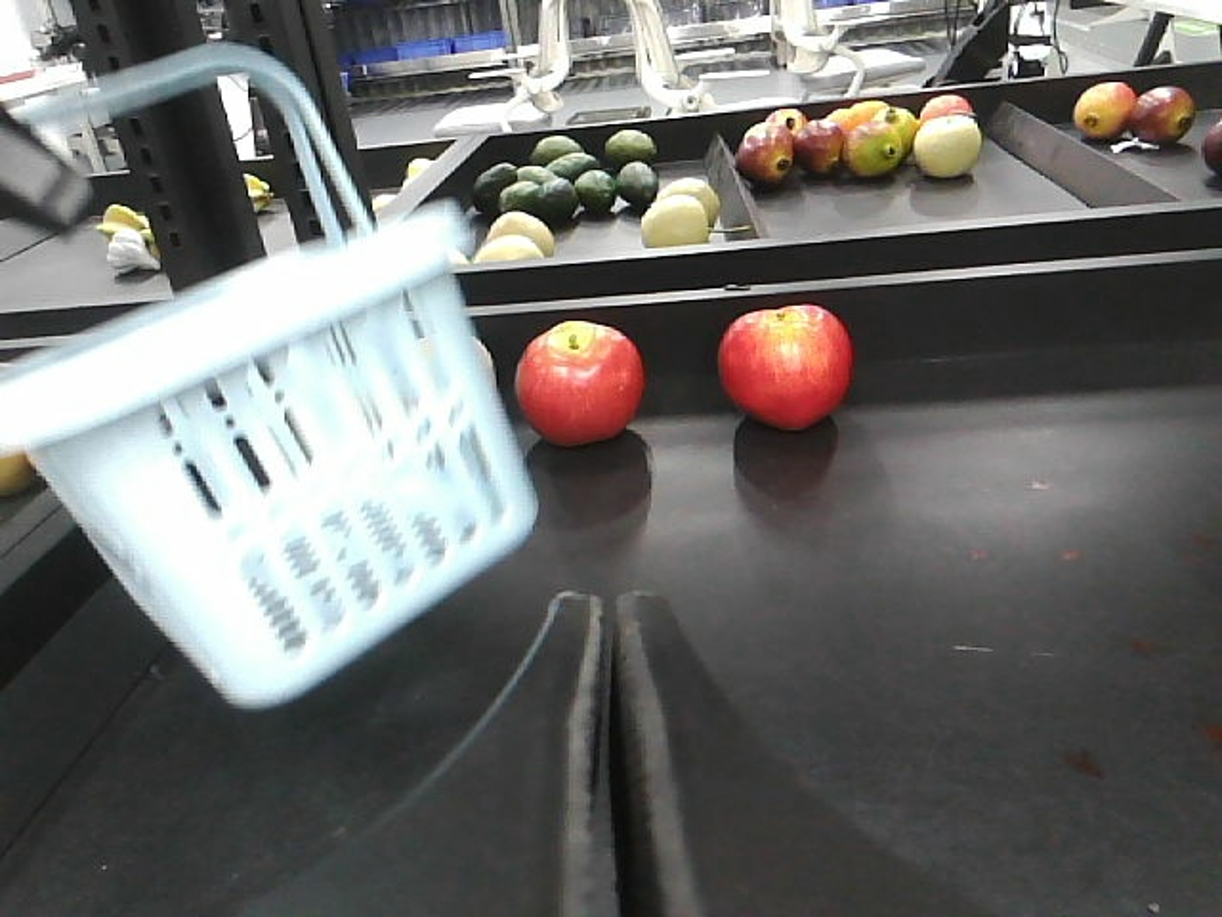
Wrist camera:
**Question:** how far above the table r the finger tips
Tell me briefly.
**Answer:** To bring its tips level with the table, the hand must descend 259 millimeters.

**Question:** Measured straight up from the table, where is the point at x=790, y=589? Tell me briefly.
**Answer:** Measured up from the table, the point at x=790, y=589 is at 0 millimeters.

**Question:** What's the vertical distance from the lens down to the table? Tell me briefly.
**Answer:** The lens's height over the table is 340 millimeters.

